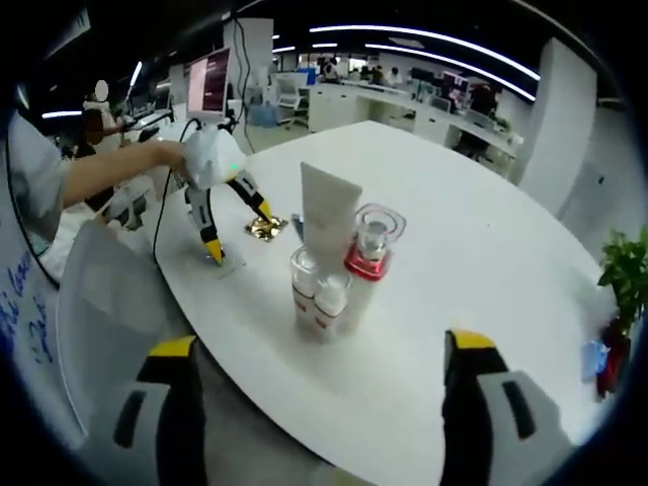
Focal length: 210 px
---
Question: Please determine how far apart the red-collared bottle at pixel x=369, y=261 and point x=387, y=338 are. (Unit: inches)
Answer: 5.6

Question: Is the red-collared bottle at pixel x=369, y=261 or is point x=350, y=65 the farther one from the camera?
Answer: point x=350, y=65

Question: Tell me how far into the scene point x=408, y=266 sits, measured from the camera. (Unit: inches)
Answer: 13.1

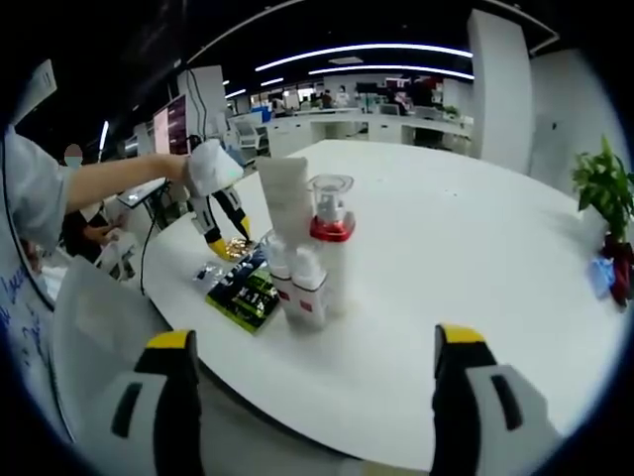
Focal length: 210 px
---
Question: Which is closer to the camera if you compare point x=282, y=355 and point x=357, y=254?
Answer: point x=282, y=355

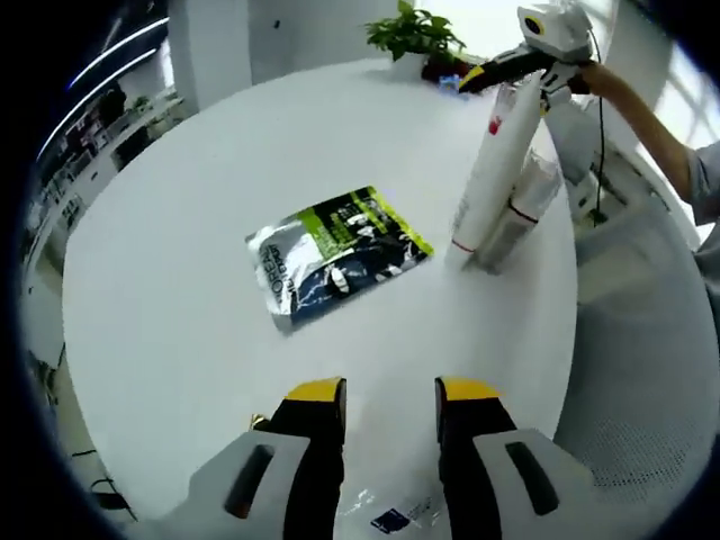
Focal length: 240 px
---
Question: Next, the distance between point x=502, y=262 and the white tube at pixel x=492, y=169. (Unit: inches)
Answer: 4.0

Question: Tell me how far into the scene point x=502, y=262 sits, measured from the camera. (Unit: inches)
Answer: 8.1

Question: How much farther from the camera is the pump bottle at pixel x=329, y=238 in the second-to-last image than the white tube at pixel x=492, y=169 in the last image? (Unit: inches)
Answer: 1.9

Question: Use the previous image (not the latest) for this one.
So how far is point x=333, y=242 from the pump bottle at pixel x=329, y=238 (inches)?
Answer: 0.2

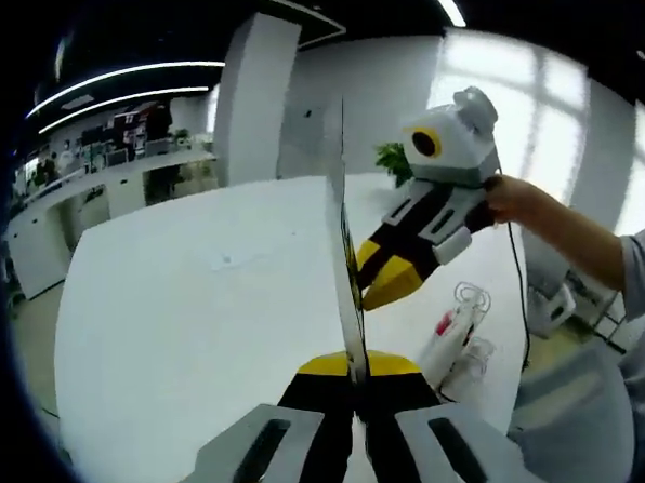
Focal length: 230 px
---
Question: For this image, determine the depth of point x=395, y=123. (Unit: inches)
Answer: 84.9

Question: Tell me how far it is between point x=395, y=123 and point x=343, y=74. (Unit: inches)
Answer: 39.9

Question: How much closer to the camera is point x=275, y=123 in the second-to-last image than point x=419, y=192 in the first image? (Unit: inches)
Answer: 4.5

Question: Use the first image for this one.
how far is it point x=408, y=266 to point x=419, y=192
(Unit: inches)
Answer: 10.4

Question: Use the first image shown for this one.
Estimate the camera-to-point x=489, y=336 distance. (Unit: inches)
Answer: 9.3

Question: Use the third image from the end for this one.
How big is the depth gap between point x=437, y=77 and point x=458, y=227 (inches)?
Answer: 109.4

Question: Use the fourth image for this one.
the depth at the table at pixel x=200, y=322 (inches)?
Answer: 12.4

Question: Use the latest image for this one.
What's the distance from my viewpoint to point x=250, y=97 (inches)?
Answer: 81.5

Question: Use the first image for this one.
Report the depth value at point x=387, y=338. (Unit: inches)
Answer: 9.8

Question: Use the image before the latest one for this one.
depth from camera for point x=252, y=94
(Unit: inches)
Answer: 22.8

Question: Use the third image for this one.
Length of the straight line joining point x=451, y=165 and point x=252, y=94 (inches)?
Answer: 31.8

